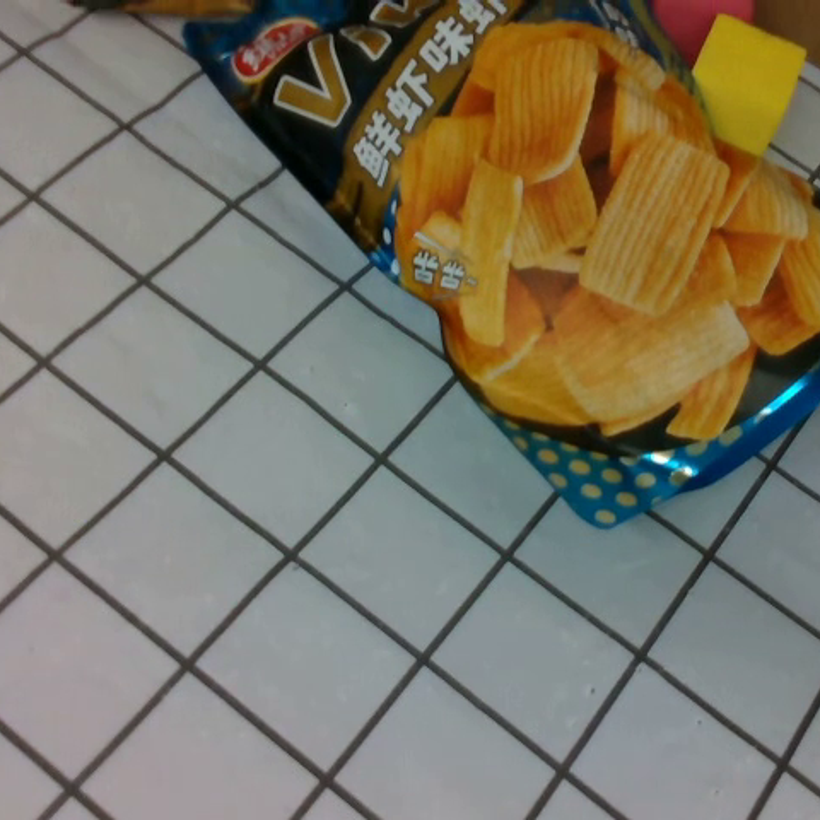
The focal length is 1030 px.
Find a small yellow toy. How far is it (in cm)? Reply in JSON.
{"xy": [747, 69], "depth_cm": 35.5}
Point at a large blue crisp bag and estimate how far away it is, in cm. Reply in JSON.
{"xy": [651, 298], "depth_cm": 29.6}
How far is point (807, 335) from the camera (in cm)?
28.9
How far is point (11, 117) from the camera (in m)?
0.343
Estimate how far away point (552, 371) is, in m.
0.300
